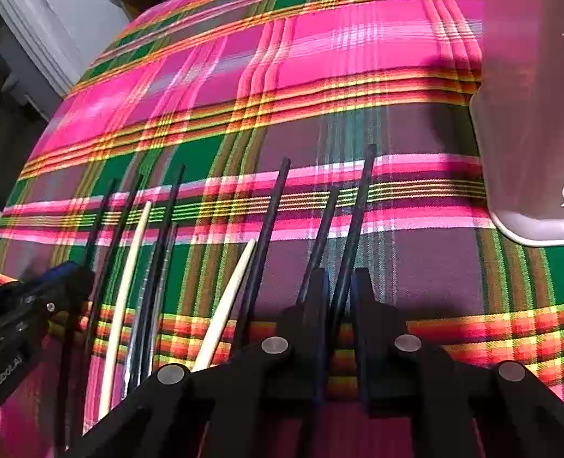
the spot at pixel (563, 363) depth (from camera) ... 83 millimeters
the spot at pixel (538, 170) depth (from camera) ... 84 millimeters
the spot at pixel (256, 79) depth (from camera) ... 220 millimeters
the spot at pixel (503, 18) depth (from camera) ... 77 millimeters
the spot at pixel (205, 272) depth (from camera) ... 159 millimeters
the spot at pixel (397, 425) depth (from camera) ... 99 millimeters
